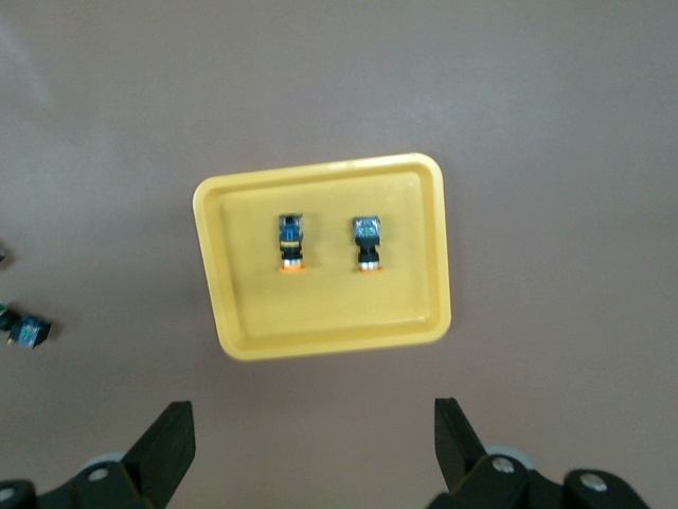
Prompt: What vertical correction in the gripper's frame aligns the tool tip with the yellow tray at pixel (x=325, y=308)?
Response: Down 6.7 cm

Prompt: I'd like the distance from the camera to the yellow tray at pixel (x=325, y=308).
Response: Approx. 60.6 cm

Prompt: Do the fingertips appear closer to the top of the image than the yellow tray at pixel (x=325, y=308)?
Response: No

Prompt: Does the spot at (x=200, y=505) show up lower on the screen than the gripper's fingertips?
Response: Yes

